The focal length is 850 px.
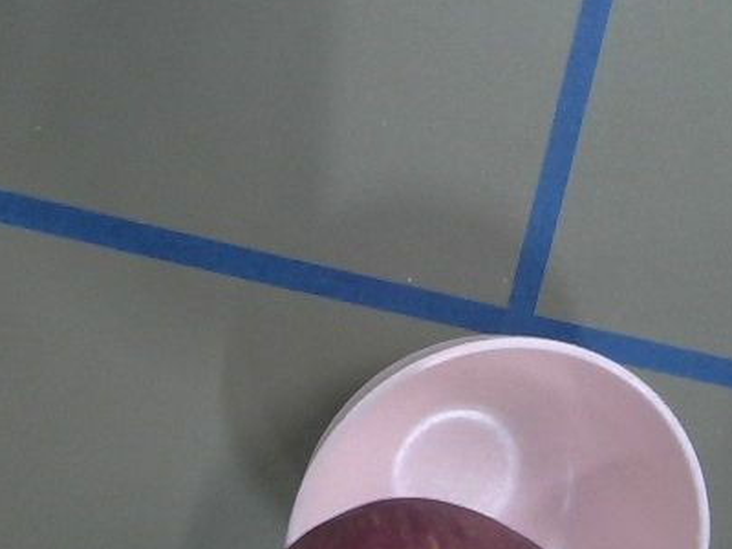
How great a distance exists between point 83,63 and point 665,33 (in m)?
0.189

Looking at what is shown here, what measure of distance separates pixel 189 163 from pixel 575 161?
0.128m

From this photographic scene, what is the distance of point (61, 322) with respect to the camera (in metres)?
0.269

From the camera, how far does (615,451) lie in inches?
10.47

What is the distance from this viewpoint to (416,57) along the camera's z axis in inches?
10.71

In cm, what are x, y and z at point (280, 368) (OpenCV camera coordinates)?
(-2.8, 3.1, 28.2)

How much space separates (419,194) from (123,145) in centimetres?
9.6

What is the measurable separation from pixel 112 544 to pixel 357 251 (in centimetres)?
12.6

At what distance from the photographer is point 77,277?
0.268 meters

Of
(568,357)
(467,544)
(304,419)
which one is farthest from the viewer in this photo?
(304,419)

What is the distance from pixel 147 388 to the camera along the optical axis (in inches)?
10.87

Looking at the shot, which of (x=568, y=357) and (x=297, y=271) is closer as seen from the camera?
(x=568, y=357)

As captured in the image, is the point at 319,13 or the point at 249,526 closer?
the point at 319,13

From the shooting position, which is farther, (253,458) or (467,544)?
(253,458)

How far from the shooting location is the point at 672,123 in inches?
11.34

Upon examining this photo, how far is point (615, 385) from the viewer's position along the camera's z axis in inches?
9.53

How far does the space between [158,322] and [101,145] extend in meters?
0.059

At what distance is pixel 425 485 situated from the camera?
29.0 cm

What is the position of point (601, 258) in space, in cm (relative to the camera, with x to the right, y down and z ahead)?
(8.1, -0.5, 29.2)

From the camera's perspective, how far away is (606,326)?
0.296 m

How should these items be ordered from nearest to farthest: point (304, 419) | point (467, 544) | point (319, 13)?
1. point (467, 544)
2. point (319, 13)
3. point (304, 419)

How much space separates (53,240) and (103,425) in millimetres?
62

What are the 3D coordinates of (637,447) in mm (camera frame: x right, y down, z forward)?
(82, 52, 257)
